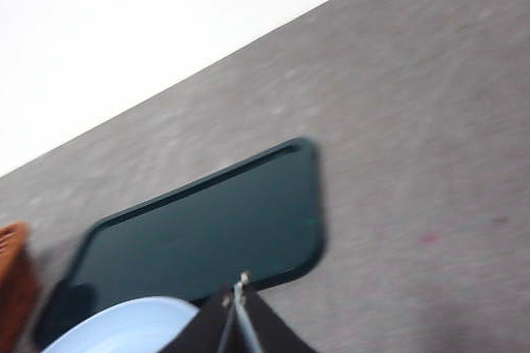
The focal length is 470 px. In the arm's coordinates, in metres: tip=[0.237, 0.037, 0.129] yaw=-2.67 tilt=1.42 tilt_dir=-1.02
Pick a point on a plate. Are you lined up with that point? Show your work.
Plate: pixel (107, 347)
Going straight down, the gripper lands: below the image
Offset right in the image ≈ -0.156 m
Offset up in the image ≈ 0.139 m
Image right, in the arm's axes = (cos(yaw), sin(yaw)) = (cos(-2.67), sin(-2.67)) = (-0.891, -0.454)
Image up, in the arm's axes = (-sin(yaw), cos(yaw)) = (0.454, -0.891)
Move = offset right · image right + offset up · image up = -0.156 · (-0.891, -0.454) + 0.139 · (0.454, -0.891) = (0.202, -0.053) m
Goal = tip + move = (0.237, 0.037) + (0.202, -0.053) = (0.439, -0.016) m
Length of the move = √(0.202² + (-0.053)²) = 0.209 m
Lined up (within 0.02 m)? 0.209 ≥ 0.02, so no
